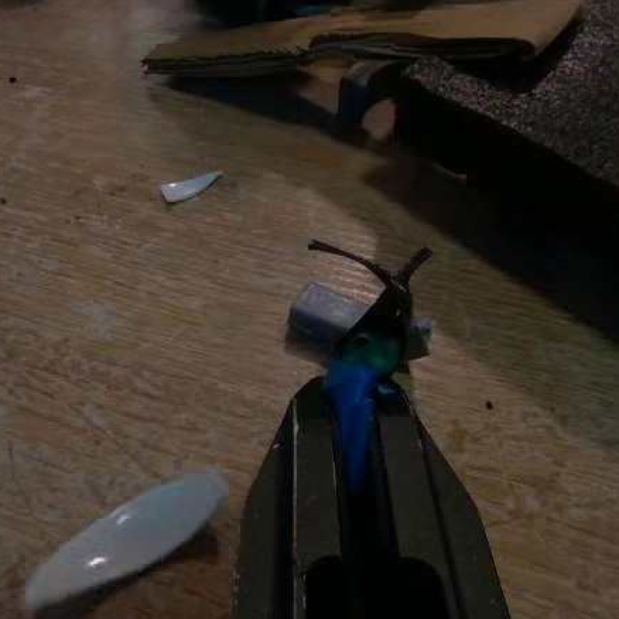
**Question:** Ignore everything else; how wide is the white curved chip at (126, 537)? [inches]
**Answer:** The white curved chip at (126, 537) is roughly 0.4 in across.

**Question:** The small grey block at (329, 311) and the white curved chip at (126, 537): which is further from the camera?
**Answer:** Ranking the small grey block at (329, 311) and the white curved chip at (126, 537) by depth, the farther comes out as the small grey block.

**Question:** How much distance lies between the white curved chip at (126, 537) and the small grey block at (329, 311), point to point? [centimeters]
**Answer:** The small grey block at (329, 311) lies at a distance from the white curved chip at (126, 537) of about 6.1 cm.

